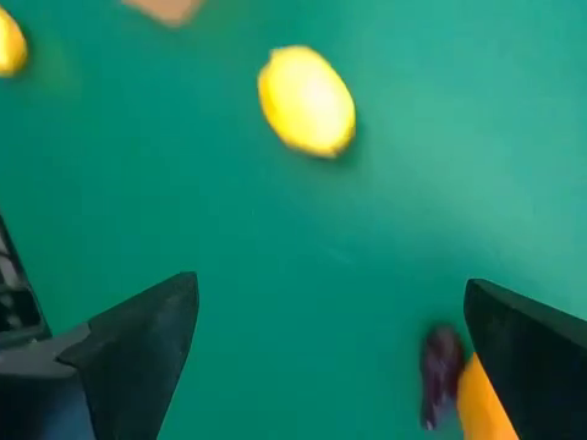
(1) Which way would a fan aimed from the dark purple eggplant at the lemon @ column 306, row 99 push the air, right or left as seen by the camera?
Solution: left
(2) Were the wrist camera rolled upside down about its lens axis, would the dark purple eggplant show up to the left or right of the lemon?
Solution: left
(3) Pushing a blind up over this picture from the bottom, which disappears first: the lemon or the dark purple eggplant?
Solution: the dark purple eggplant
